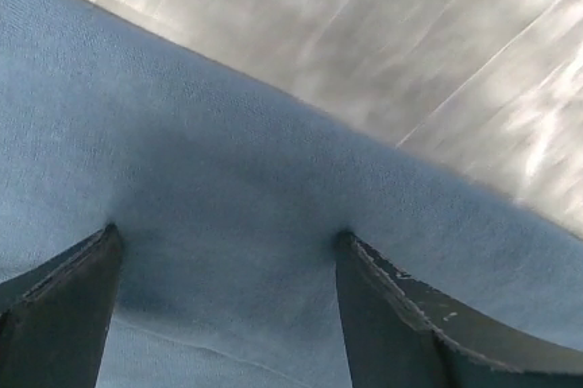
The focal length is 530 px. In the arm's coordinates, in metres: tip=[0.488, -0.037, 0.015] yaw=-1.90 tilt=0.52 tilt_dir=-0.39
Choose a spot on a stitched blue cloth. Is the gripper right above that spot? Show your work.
Stitched blue cloth: at (2, 119)
Where the gripper would land: (226, 237)
Gap right in the picture: about -0.058 m
Gap up in the picture: about 0.035 m
Picture right, in the arm's axes = (cos(yaw), sin(yaw)) = (cos(-1.90), sin(-1.90)) = (-0.323, -0.946)
Picture up, in the arm's axes = (-sin(yaw), cos(yaw)) = (0.946, -0.323)
Move = gap right * picture right + gap up * picture up = -0.058 * (-0.323, -0.946) + 0.035 * (0.946, -0.323) = (0.052, 0.044) m
Goal = tip + move = (0.488, -0.037) + (0.052, 0.044) = (0.540, 0.007) m
Length of the move = sqrt(0.052^2 + 0.044^2) = 0.068 m
Lined up (within 0.02 m)? 0.068 >= 0.02, so no
